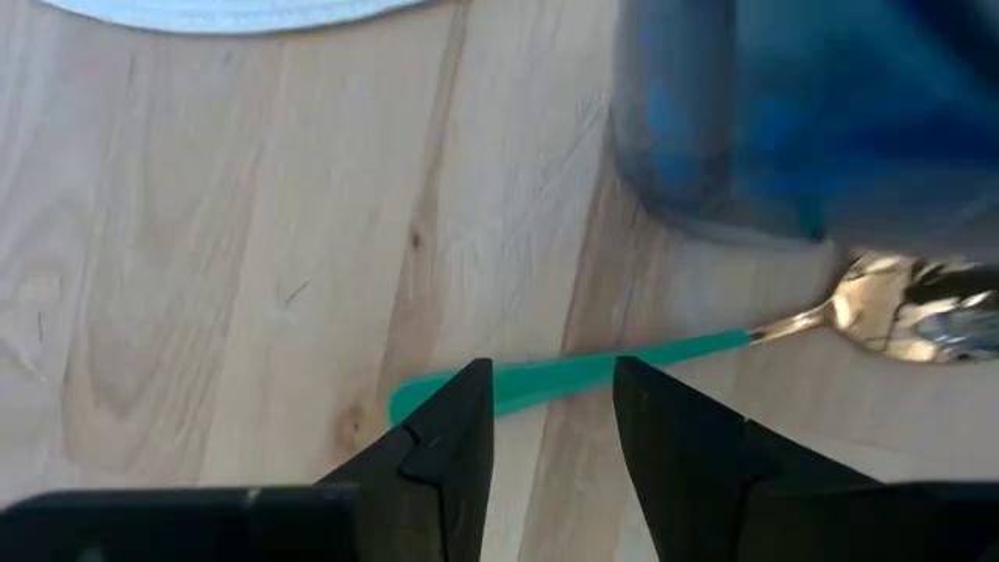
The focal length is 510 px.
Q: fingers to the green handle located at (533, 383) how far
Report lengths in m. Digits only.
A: 0.025
